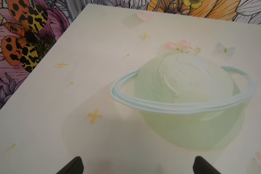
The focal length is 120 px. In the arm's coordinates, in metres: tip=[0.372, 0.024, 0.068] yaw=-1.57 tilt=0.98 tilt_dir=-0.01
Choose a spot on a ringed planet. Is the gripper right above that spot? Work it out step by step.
Ringed planet: pixel (183, 98)
Spot straight below the gripper: (139, 165)
Offset right in the image ≈ 0.079 m
Offset up in the image ≈ 0.098 m
Image right, in the arm's axes = (cos(yaw), sin(yaw)) = (cos(-1.57), sin(-1.57)) = (0.001, -1.000)
Image up, in the arm's axes = (-sin(yaw), cos(yaw)) = (1.000, 0.001)
Move = offset right × image right + offset up × image up = 0.079 × (0.001, -1.000) + 0.098 × (1.000, 0.001) = (0.098, -0.079) m
New position = tip + move = (0.372, 0.024) + (0.098, -0.079) = (0.470, -0.055) m
Distance to move = √(0.098² + (-0.079)²) = 0.126 m
Lined up (within 0.02 m)? 0.126 ≥ 0.02, so no
